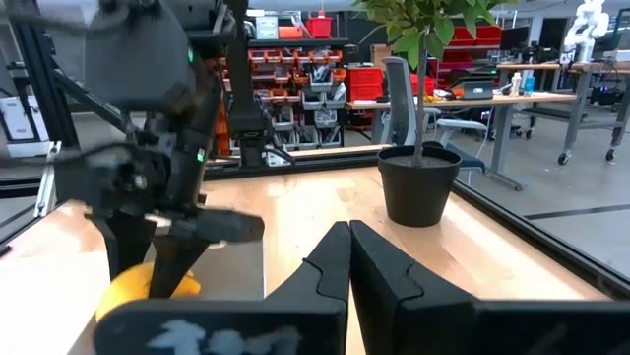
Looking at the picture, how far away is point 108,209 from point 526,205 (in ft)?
8.844

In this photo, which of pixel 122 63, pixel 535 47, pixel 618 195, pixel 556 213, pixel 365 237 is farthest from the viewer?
pixel 535 47

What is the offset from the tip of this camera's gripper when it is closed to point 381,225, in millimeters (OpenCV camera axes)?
(92, 55, 386)

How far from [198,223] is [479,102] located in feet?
8.312

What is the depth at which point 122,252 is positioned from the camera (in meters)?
0.278

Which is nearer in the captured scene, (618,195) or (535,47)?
(618,195)

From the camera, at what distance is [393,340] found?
0.203ft

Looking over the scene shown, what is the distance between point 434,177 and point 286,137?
196.8 centimetres

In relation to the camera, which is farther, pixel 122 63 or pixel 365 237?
pixel 122 63

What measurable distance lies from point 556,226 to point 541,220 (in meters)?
0.095

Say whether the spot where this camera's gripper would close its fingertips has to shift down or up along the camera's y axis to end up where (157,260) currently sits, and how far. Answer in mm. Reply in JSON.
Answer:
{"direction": "down", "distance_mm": 50}

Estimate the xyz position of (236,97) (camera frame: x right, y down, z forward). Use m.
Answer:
(-0.155, -0.157, 0.619)

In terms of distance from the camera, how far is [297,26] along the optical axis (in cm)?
219.2

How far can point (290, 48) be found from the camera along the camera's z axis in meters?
2.149

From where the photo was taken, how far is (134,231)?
0.287m

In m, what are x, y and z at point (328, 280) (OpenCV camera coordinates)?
(0.002, 0.021, 0.064)

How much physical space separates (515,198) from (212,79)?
2706mm

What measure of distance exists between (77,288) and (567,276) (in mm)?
558

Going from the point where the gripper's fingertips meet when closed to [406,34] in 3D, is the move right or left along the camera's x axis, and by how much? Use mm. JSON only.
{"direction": "right", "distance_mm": 103}

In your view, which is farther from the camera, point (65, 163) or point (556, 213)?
point (556, 213)

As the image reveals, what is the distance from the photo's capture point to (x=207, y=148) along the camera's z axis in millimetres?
282

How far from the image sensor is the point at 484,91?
240.4 centimetres

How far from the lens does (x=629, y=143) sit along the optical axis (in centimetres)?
367.9

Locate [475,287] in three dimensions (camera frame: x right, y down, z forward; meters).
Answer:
(0.182, 0.124, 0.358)

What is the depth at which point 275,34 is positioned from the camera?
218.9cm

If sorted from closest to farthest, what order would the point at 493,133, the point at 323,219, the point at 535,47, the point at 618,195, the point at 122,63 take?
the point at 122,63
the point at 323,219
the point at 618,195
the point at 493,133
the point at 535,47

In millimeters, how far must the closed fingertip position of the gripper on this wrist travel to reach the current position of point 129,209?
193
